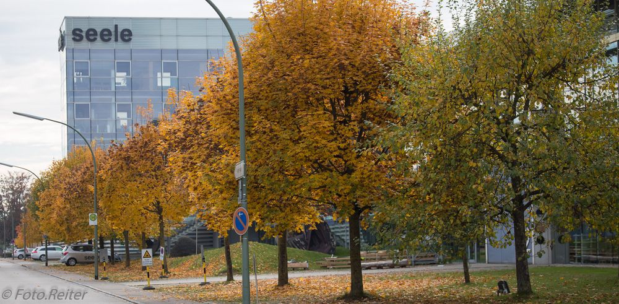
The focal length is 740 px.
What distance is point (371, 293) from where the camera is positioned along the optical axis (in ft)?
71.8

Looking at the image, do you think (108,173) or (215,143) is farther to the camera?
(108,173)

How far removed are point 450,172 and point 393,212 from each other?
69.2 inches

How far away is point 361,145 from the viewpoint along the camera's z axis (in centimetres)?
1984

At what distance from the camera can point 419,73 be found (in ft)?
57.7

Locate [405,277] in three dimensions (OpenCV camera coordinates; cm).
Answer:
(398, 524, 3097)

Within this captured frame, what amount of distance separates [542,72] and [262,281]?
17.3 m

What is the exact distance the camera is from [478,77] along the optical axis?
53.2 ft

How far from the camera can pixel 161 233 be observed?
3888cm

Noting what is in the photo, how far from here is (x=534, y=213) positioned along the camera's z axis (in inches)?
720

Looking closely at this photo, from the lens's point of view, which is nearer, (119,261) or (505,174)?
(505,174)

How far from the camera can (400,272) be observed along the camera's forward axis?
36312mm

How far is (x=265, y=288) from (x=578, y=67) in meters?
14.4

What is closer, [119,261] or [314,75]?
[314,75]

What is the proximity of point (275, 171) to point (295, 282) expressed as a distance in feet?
37.7

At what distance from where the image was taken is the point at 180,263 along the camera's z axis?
46.5 meters

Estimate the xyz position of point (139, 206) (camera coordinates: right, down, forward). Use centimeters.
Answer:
(-870, 279, 3806)

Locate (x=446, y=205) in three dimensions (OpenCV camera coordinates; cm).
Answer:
(330, 128, 1789)

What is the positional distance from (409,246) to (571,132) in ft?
14.7

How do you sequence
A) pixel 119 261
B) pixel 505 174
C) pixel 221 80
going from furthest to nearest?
pixel 119 261 > pixel 221 80 > pixel 505 174

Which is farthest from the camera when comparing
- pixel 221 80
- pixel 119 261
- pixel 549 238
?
pixel 119 261

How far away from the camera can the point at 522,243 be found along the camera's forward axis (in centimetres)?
1753

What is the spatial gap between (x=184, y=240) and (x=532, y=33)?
47.8 m
